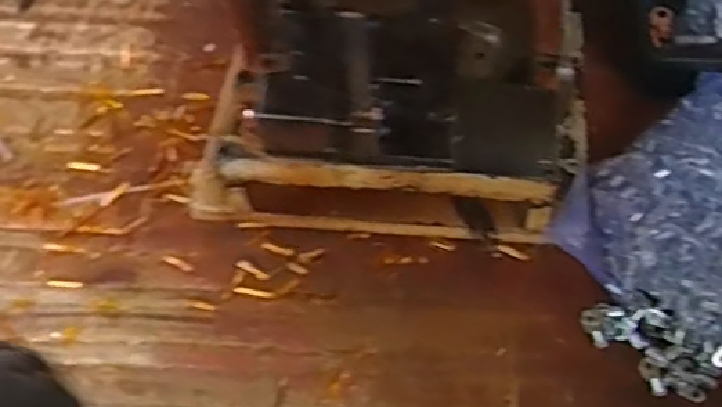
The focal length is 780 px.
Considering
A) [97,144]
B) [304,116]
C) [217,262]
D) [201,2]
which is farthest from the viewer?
[201,2]

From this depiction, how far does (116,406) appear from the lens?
1.778ft

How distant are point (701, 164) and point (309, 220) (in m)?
0.302

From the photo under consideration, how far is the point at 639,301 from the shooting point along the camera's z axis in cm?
53.9

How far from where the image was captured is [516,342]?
546mm

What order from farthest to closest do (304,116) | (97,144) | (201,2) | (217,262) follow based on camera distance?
1. (201,2)
2. (97,144)
3. (217,262)
4. (304,116)

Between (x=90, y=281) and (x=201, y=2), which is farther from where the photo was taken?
(x=201, y=2)

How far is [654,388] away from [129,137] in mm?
459

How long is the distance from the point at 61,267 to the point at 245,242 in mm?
139

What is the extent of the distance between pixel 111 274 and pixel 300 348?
0.520 feet

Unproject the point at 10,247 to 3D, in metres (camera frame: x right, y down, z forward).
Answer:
(-0.267, 0.034, 0.622)

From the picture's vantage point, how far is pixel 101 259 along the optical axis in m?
0.610

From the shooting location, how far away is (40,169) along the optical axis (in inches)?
25.94

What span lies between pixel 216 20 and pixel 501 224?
13.48 inches

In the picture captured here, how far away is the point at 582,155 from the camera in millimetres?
615

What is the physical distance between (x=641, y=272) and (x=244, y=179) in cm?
29.0

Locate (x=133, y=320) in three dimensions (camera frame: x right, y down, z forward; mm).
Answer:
(-165, 85, 580)

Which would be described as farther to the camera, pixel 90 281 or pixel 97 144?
pixel 97 144

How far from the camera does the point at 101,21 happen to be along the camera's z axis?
755mm

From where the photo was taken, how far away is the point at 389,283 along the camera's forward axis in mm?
579

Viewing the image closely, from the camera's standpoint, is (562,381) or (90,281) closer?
(562,381)

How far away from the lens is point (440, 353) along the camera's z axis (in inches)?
21.40

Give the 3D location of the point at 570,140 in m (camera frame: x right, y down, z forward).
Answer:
(0.171, -0.052, 0.629)
